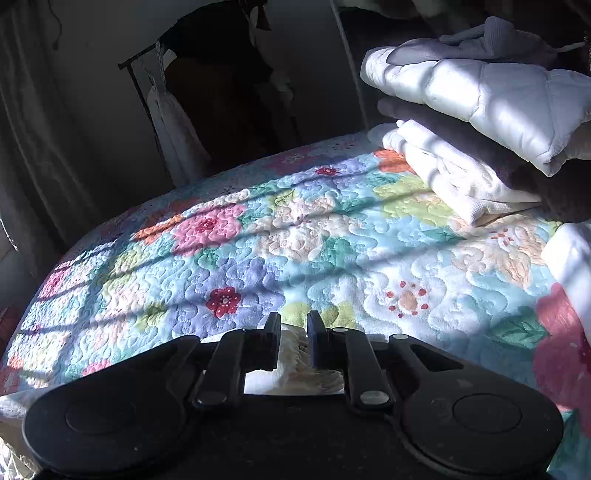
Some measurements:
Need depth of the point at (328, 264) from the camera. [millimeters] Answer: about 330 millimeters
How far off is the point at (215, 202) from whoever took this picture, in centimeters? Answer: about 56.1 centimeters
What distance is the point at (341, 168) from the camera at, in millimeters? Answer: about 521 millimeters
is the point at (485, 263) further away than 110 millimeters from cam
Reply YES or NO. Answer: YES
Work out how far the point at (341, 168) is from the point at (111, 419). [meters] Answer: about 0.540 meters
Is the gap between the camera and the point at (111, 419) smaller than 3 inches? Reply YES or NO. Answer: YES
